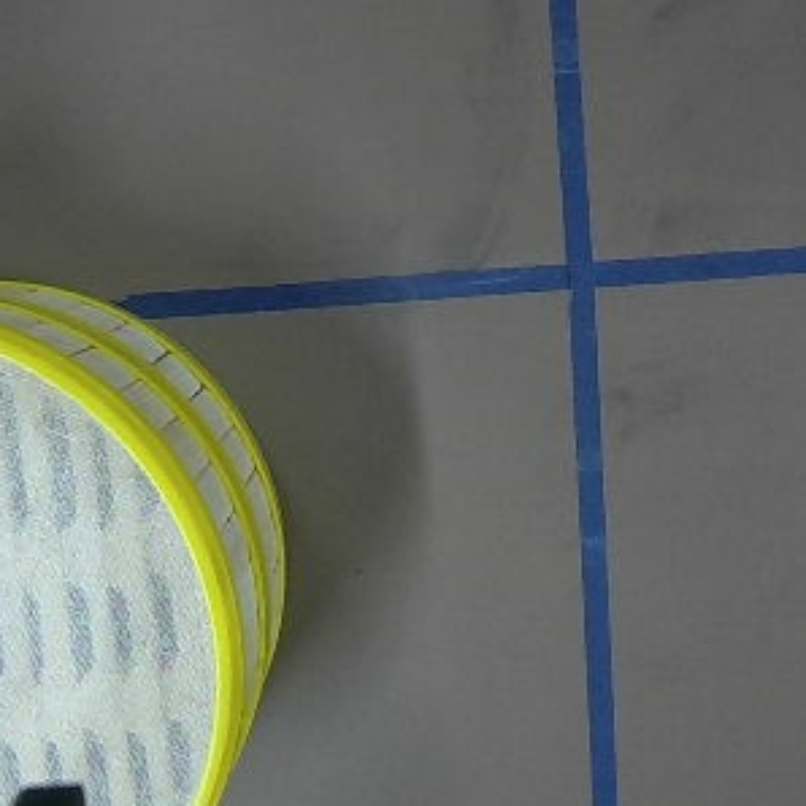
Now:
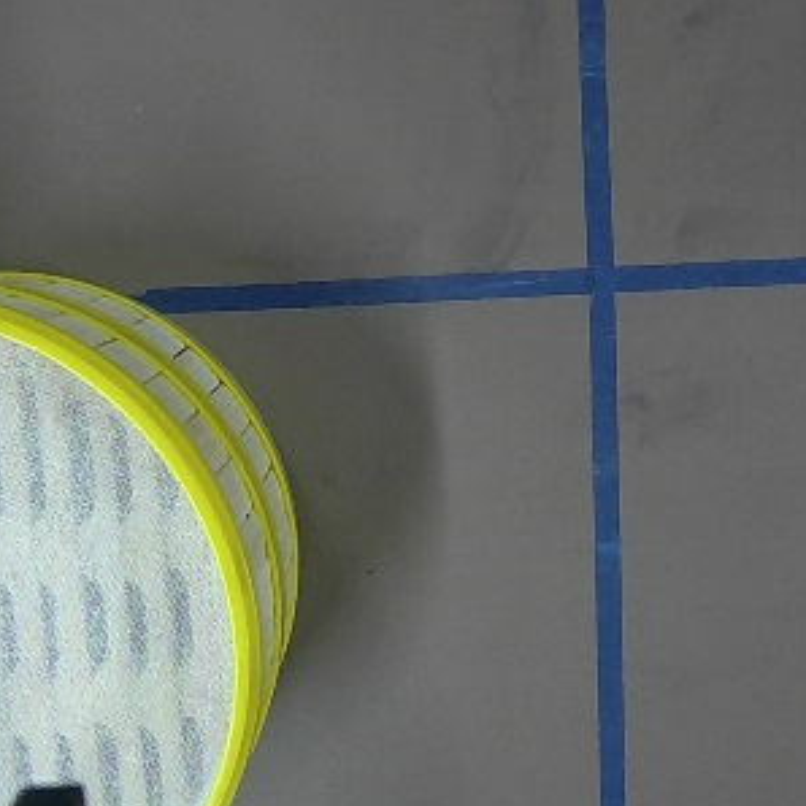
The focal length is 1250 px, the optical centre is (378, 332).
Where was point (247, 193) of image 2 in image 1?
[225, 197]
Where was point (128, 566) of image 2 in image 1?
[111, 572]
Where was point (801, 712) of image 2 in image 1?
[791, 703]
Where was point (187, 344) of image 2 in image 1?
[169, 349]
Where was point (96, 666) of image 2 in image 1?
[81, 672]
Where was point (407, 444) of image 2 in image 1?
[390, 444]
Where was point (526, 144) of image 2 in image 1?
[501, 142]
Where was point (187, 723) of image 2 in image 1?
[173, 727]
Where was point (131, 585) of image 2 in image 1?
[115, 591]
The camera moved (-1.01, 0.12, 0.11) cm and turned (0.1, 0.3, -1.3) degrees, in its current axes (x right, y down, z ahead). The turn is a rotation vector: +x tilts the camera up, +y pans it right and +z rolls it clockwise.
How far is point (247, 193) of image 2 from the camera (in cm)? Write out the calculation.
Match in image 1: (225, 197)
Lens distortion: small
Without the rotation = (225, 197) rotated by (-0.1, -0.3, 1.3) degrees = (221, 196)
Disparity in x = 221 - 247 = -26 px
Pixels from centre = 221 - 378 = -157 px
Depth = (focal length · move right - pixels from centre · move ahead) / disparity = (1250 · (-1.01) - (-157) · 0.11) / (-26) = (-1262.5 - (-17.27)) / (-26) = -1245.23 / (-26) = 47.9 cm
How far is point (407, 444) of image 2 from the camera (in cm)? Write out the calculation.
Match in image 1: (390, 444)
Lens distortion: small
Without the rotation = (390, 444) rotated by (-0.1, -0.3, 1.3) degrees = (381, 446)
Disparity in x = 381 - 407 = -26 px
Pixels from centre = 381 - 378 = 3 px
Depth = (focal length · move right - pixels from centre · move ahead) / disparity = (1250 · (-1.01) - 3 · 0.11) / (-26) = (-1262.5 - 0.33) / (-26) = -1262.83 / (-26) = 48.6 cm
